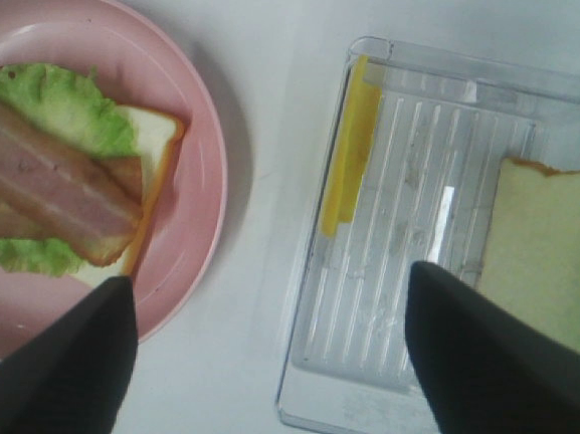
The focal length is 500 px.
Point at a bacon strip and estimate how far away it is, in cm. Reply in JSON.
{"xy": [50, 182], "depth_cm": 27.5}
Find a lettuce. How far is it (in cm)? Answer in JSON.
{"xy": [61, 101], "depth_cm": 27.9}
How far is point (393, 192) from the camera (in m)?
0.30
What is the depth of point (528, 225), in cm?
25.5
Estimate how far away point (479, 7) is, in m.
0.29
